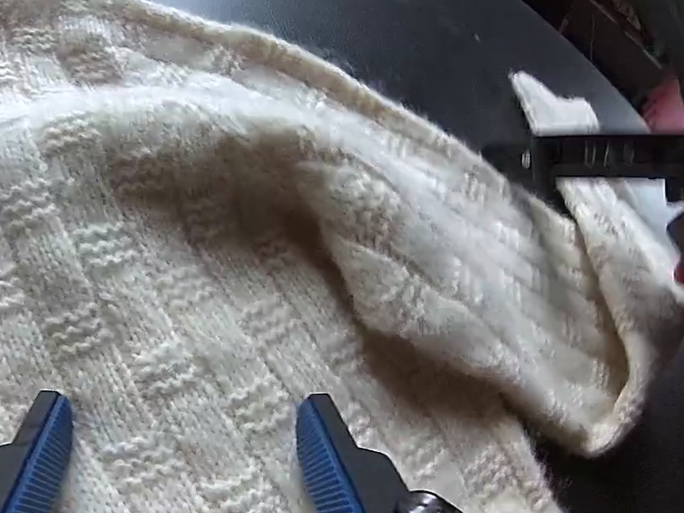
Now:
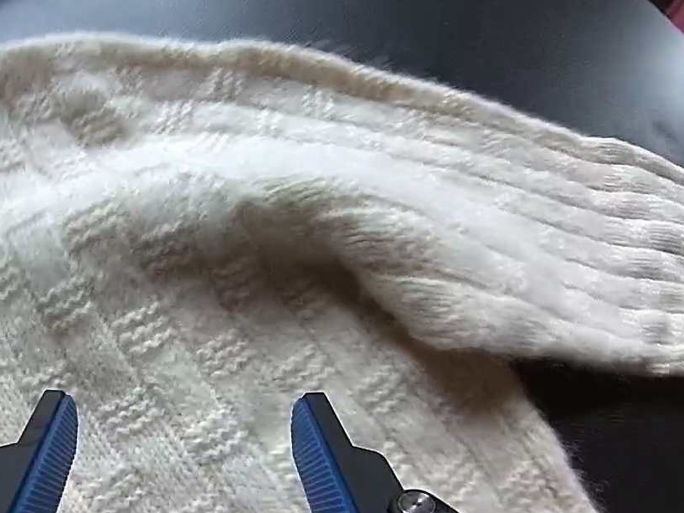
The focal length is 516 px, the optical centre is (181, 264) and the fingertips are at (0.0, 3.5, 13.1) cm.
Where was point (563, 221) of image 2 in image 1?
[522, 269]
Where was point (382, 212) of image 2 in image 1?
[353, 173]
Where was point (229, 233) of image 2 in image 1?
[208, 166]
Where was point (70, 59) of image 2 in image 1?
[81, 3]
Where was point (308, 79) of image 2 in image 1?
[304, 78]
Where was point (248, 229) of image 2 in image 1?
[227, 165]
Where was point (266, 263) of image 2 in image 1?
[240, 204]
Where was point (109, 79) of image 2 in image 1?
[113, 29]
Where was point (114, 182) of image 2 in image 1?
[99, 101]
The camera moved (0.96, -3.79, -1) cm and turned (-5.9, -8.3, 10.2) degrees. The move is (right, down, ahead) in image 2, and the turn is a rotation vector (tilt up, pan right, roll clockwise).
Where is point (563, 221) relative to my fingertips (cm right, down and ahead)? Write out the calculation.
Same point in image 1: (522, 269)
Lens distortion: too large to triangulate
Estimated depth ≈ 16.6 cm
Right of the camera ≈ 15.4 cm
Down from the camera ≈ -1.7 cm
From the fingertips = (right, down, depth) - fingertips = (15.4, -1.7, 16.6) - (0.0, 3.5, 13.1) = (15.4, -5.2, 3.5) cm
Between the fingers? no
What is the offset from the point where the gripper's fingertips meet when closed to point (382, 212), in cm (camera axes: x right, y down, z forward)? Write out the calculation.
Same point in image 1: (353, 173)
Lens distortion: small
Without the rotation = (353, 173) rotated by (5.9, 8.3, -10.2) degrees = (421, 71)
Shift in y = 71 - 212 = -141 px
Pixels from centre = 71 - 264 = -193 px
Depth = (focal length * move down - pixels from centre * move ahead) / shift = (516 * (-3.79) - (-193) * (-1)) / (-141) = (-1955.64 - 193) / (-141) = -2148.64 / (-141) = 15.2 cm
Right of the camera ≈ 6.3 cm
Down from the camera ≈ -1.6 cm
From the fingertips = (right, down, depth) - fingertips = (6.3, -1.6, 15.2) - (0.0, 3.5, 13.1) = (6.3, -5.1, 2.1) cm
Between the fingers? no
